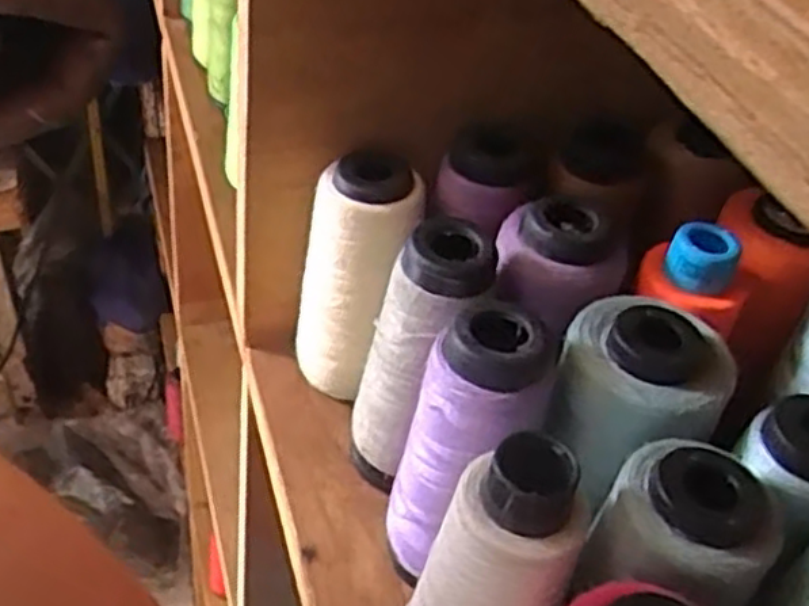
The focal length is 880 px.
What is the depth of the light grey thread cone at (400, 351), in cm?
33.2
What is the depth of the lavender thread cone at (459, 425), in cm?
30.0
